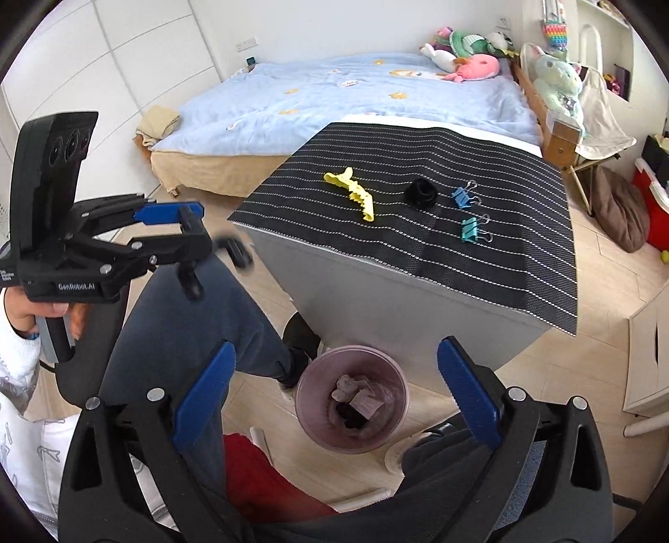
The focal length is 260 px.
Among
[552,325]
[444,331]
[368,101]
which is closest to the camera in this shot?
[552,325]

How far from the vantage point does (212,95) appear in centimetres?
120.3

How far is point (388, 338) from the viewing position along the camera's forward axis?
0.40 meters

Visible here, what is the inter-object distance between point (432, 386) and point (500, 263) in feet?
1.44

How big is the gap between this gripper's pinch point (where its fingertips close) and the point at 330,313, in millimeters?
316

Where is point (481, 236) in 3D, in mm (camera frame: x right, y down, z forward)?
(148, -35, 227)

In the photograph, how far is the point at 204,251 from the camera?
14.6 centimetres

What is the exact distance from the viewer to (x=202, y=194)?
132.4 centimetres

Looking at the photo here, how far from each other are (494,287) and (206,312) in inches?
11.79

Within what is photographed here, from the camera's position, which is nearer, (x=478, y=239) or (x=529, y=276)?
(x=529, y=276)

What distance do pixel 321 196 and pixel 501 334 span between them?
0.26 m

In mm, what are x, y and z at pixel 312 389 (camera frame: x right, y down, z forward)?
(-46, 244, 492)

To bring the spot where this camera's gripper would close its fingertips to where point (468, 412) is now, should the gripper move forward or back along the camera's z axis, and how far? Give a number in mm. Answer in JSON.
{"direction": "back", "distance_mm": 54}

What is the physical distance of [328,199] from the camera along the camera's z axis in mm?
306

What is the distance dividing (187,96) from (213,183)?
142.4 cm

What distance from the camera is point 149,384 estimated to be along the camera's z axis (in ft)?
0.61

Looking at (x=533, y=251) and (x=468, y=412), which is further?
(x=533, y=251)

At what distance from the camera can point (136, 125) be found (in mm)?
1280

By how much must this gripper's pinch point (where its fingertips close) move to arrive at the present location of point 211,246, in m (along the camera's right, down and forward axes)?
(-0.077, -0.052, 0.017)

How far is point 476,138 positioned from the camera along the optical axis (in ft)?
1.11

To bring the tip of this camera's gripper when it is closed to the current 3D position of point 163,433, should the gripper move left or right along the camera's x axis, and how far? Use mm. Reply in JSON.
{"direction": "left", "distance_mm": 47}

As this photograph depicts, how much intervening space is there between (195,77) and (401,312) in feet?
8.14

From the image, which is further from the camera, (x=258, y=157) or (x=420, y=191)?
(x=258, y=157)

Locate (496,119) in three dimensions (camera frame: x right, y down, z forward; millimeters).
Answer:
(424, -397, 488)

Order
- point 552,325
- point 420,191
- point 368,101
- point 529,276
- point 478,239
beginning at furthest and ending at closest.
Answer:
1. point 368,101
2. point 420,191
3. point 478,239
4. point 529,276
5. point 552,325

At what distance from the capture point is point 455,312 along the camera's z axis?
230 mm

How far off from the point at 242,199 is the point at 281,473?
1141 millimetres
